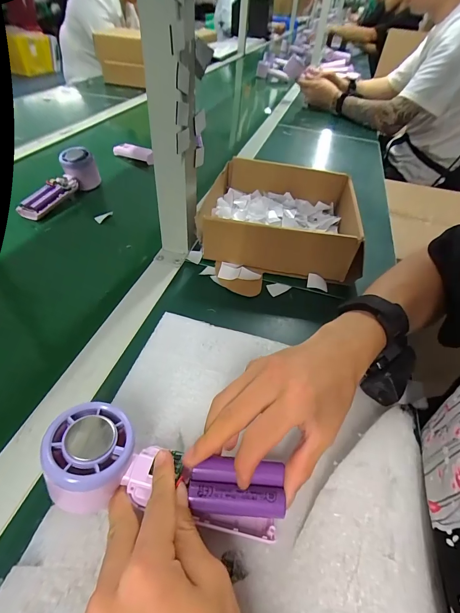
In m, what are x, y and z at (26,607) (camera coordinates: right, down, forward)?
(-0.122, 0.180, 0.188)

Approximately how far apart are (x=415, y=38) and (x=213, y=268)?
5.749 ft

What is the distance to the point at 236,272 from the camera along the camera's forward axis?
0.424 metres

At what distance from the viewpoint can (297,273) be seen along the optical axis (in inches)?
17.02

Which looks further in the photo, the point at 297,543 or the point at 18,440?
the point at 18,440

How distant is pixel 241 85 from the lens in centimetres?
166.8

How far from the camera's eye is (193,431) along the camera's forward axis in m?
0.271

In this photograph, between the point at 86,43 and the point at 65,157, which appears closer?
the point at 65,157

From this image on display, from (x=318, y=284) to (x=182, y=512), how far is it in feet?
1.067

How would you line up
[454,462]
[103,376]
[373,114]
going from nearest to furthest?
[454,462]
[103,376]
[373,114]

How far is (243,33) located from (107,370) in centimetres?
204.8

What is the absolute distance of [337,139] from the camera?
87.8cm

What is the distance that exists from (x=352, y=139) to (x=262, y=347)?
0.814 m

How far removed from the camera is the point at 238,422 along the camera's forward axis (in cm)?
21.3

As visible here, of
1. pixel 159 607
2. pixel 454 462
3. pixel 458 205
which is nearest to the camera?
pixel 159 607

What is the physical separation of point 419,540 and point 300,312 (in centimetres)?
23.4

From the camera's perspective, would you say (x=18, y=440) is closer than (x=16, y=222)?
Yes

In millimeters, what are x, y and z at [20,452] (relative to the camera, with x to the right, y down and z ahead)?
(-172, 120, 258)

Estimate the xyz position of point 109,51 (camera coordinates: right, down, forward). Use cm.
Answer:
(-38.2, -81.2, 99.7)

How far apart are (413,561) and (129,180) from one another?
2.084 ft

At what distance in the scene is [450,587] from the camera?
183 millimetres

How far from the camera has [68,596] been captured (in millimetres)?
192

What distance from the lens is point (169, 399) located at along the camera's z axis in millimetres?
288
